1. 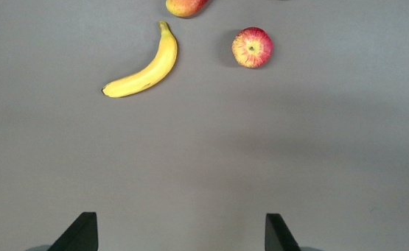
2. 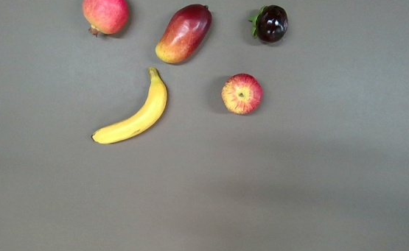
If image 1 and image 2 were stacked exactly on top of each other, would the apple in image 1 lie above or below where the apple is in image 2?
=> Above.
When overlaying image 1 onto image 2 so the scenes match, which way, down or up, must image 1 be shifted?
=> Down.
